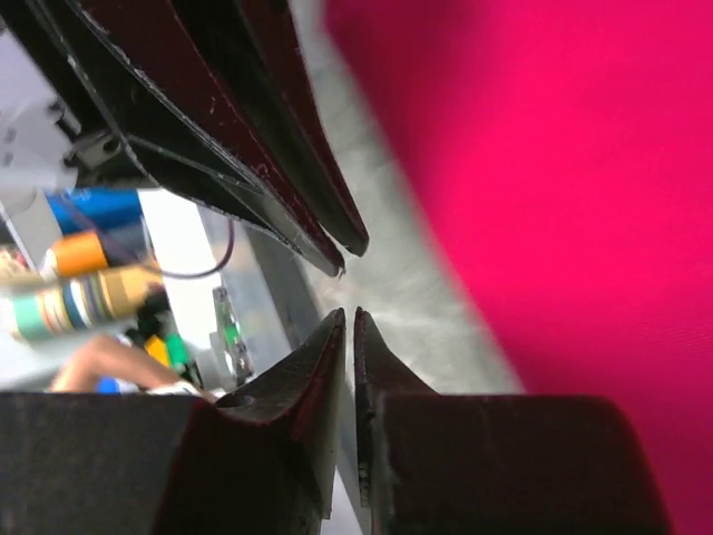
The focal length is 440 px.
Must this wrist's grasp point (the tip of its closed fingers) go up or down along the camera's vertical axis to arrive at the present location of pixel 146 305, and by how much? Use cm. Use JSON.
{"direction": "down", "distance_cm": 20.6}

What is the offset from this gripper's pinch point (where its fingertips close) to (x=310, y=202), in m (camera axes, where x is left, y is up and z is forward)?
(0.014, 0.040, 0.002)

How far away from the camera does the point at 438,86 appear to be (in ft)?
0.481

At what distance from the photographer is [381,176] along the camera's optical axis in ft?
0.652

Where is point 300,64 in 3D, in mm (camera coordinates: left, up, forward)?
(19, 60, 129)

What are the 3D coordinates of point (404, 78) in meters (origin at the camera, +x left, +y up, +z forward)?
(-0.015, 0.070, 0.163)

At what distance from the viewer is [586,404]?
1.33 inches

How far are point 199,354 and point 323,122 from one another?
962 mm

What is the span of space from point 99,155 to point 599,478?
170mm

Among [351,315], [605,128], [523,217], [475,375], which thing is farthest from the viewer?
[351,315]

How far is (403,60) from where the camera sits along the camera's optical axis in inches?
6.34

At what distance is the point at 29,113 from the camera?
339mm

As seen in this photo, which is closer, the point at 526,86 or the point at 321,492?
the point at 321,492

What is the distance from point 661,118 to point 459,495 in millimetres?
91

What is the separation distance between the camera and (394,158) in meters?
0.185

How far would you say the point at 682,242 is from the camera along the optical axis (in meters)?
0.090

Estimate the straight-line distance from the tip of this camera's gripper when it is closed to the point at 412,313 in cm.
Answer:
6.4

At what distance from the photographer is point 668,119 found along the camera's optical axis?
0.284 ft

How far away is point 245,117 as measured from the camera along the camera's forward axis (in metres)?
0.120

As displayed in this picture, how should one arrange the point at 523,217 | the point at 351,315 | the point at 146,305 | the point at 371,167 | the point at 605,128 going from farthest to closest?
the point at 146,305
the point at 351,315
the point at 371,167
the point at 523,217
the point at 605,128

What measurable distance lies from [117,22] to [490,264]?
0.123m

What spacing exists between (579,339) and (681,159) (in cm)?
5.4

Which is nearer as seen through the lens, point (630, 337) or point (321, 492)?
point (321, 492)

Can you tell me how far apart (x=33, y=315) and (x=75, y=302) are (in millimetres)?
210

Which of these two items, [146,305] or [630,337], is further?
[146,305]

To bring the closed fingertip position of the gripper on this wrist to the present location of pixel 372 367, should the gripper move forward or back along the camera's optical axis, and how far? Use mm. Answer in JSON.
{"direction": "back", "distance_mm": 56}

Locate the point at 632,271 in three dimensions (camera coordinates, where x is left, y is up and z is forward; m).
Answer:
(-0.062, -0.001, 0.102)
